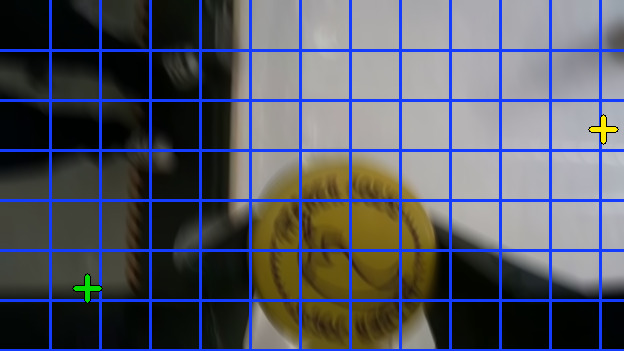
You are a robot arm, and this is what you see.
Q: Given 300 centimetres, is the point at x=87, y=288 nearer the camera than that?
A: Yes.
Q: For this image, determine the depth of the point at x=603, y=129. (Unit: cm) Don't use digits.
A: Thirty-four centimetres.
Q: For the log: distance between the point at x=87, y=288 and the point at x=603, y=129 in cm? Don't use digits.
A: One hundred fifty-three centimetres.
